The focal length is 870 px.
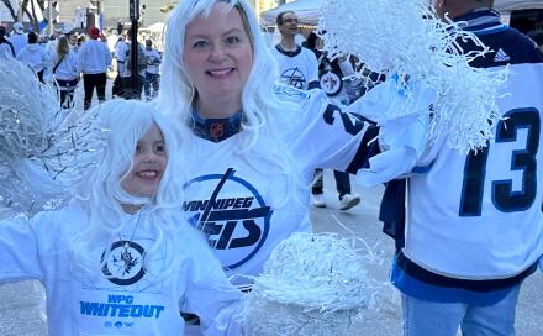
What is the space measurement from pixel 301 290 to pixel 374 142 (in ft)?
2.47

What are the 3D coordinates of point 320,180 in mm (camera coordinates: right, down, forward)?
(530, 140, 9412)

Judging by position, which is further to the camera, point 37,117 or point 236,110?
point 236,110

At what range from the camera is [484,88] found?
7.56 ft

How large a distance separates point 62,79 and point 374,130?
14.7 meters

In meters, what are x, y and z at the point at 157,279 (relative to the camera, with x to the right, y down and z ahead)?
(-0.27, 0.26, 2.07)

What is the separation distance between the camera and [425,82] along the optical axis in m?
2.29

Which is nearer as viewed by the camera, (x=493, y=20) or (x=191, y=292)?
(x=191, y=292)

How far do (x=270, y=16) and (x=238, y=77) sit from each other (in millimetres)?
17833

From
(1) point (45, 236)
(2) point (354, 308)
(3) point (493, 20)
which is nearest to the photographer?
(2) point (354, 308)

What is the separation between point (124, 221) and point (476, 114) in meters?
0.96

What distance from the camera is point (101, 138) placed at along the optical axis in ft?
6.77

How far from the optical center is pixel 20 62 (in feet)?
6.49

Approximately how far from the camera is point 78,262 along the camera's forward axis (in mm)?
2060

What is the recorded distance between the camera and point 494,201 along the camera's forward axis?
263cm

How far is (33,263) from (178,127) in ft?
1.60

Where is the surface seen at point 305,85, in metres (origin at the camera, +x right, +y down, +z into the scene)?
(0.32, -0.78, 8.20)

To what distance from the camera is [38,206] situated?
2061 millimetres

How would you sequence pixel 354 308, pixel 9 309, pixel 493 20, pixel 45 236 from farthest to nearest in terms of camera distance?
pixel 9 309, pixel 493 20, pixel 45 236, pixel 354 308

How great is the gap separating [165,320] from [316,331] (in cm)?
47

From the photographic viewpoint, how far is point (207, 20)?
2275 mm

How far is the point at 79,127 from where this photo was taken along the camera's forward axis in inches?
80.9

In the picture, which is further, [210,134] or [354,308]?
[210,134]
